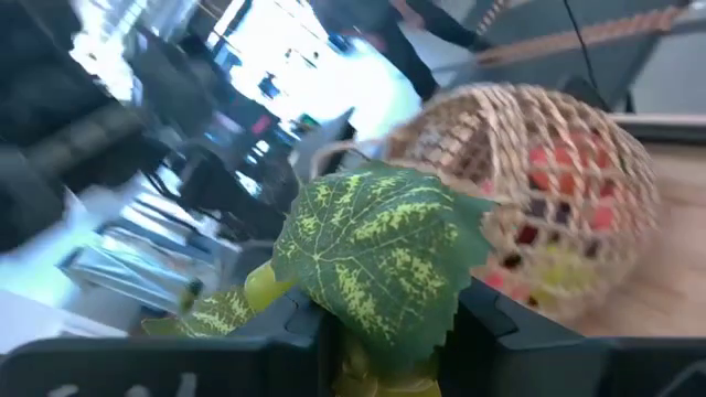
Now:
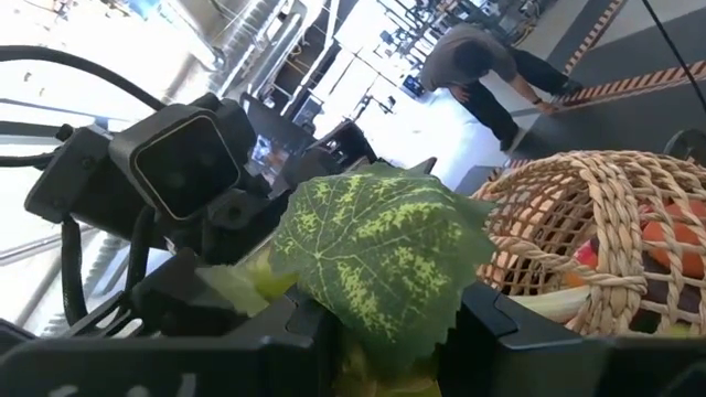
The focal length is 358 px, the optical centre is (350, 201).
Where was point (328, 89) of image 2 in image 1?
[246, 39]
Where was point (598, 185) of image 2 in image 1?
[495, 113]
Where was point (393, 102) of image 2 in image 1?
[316, 55]
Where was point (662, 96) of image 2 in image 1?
[558, 57]
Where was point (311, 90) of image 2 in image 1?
[226, 39]
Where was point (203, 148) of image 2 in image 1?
moved
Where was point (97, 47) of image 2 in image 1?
out of view
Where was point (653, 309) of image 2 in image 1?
[534, 224]
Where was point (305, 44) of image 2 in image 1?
out of view
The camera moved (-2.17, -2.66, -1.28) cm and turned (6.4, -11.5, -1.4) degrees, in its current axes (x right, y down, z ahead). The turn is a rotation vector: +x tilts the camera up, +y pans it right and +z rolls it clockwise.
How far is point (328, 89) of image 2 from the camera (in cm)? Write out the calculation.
Match in image 1: (246, 39)
Lens distortion: small
With the camera's turn undone = (246, 39) rotated by (-6.4, 11.5, 1.4) degrees = (326, 88)
Shift in x = 326 - 328 = -2 px, too small to triangulate
Depth by eye ~ 500.3 cm
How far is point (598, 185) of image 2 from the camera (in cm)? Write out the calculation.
Match in image 1: (495, 113)
Lens distortion: small
With the camera's turn undone = (495, 113) rotated by (-6.4, 11.5, 1.4) degrees = (585, 152)
Shift in y = 152 - 185 = -33 px
Pixels from centre = 152 - 201 = -49 px
Depth = (focal length * move down - pixels from centre * move ahead) / shift = (358 * (-2.66) - (-49) * (-1.28)) / (-33) = (-952.28 - 62.72) / (-33) = -1015 / (-33) = 30.8 cm
